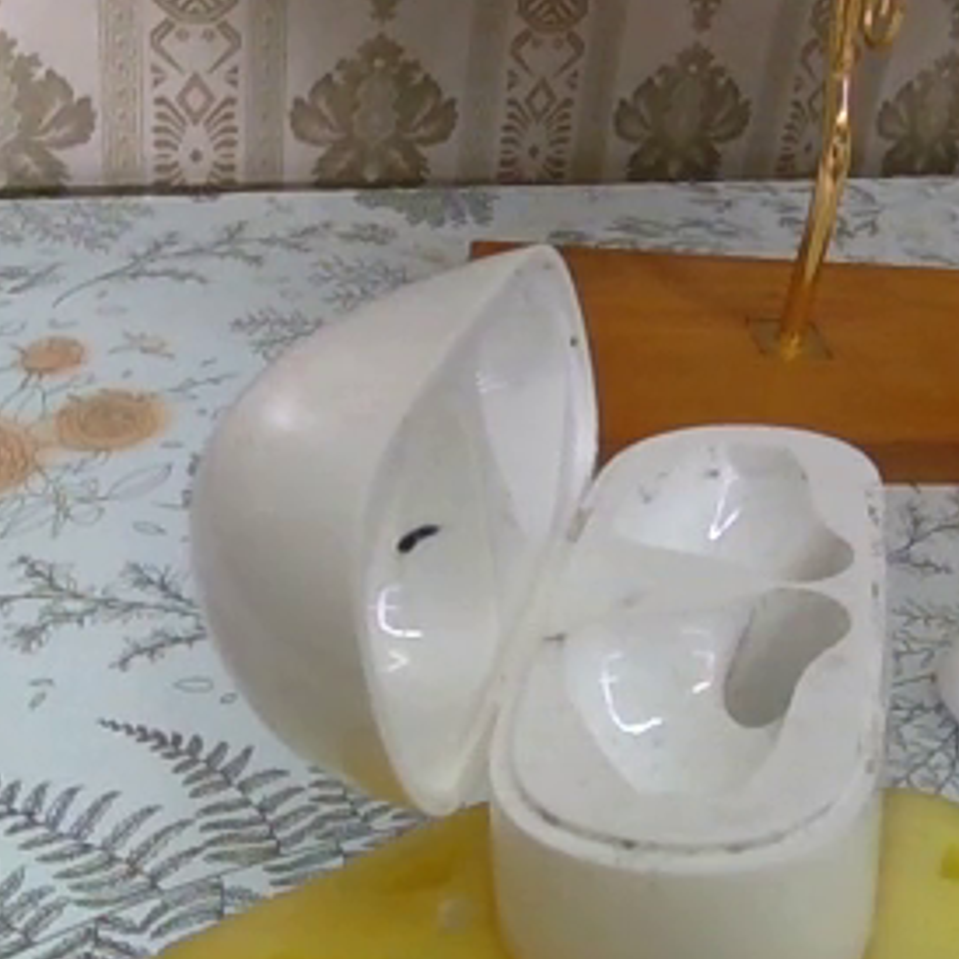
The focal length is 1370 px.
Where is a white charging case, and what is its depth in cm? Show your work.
Position in the image: (635, 659)
Edge pixels: (341, 320), (864, 946)
Size in pixels = sqrt((864 - 341)**2 + (946 - 320)**2) = 816 px
Physical size ~ 4.4 cm
Depth = focal length * physical size / size in pixels = 1370 * 4.4 / 816 = 7.4 cm
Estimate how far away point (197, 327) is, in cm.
45.0
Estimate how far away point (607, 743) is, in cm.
7.1
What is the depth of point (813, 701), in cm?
7.2
